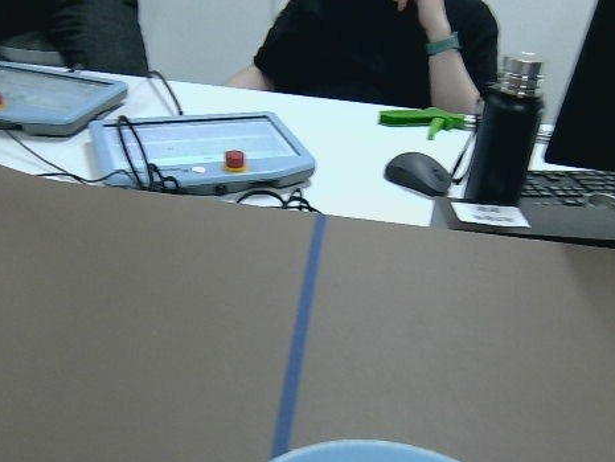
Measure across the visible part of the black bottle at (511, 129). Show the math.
Physical span ≈ 6.5 cm
Endpoints: (480, 122), (535, 136)
Span in pixels = √((535 - 480)² + (136 - 122)²) = 57 px
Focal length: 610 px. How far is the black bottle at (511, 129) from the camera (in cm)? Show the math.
Distance = focal length · physical span / span in pixels = 610 · 6.5 / 57 = 69.6 cm
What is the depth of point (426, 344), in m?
0.450
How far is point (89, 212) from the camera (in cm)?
56.6
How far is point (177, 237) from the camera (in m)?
0.542
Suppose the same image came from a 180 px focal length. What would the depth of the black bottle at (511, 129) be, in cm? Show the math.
Distance = focal length · physical span / span in pixels = 180 · 6.5 / 57 = 20.5 cm
